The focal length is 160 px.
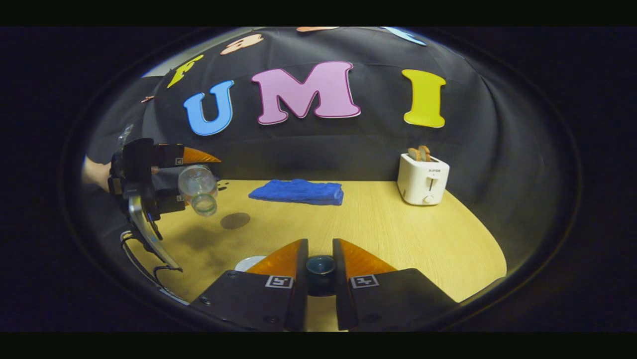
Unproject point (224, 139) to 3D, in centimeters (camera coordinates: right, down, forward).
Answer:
(-42.7, -22.0, 59.3)

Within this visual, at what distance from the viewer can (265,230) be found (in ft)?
1.302

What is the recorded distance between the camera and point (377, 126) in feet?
1.690

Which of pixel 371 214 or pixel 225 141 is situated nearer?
pixel 371 214

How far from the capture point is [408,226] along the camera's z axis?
36.1 centimetres

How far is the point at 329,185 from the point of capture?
585 millimetres

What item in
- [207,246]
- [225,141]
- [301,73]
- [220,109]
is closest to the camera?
[207,246]

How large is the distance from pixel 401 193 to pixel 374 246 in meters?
0.298

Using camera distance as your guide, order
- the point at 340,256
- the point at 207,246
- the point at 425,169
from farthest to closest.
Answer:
the point at 425,169, the point at 207,246, the point at 340,256

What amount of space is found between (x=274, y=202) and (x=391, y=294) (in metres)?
0.529

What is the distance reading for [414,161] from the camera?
0.427 meters

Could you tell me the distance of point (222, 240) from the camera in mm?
348

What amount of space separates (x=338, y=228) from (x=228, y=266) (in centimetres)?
29.2

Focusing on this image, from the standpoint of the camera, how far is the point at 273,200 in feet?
1.800

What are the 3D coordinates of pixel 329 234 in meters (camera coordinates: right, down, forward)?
(0.023, 0.142, 0.373)

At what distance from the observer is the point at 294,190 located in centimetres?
57.3

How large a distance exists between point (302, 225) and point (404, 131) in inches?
20.04

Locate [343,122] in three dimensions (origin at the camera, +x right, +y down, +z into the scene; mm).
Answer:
(84, -244, 525)

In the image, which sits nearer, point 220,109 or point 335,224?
point 335,224

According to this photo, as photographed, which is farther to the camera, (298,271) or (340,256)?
(340,256)

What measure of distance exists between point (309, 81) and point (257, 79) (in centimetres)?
21.5

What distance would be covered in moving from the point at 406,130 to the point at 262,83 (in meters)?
0.590

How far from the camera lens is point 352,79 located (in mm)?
436
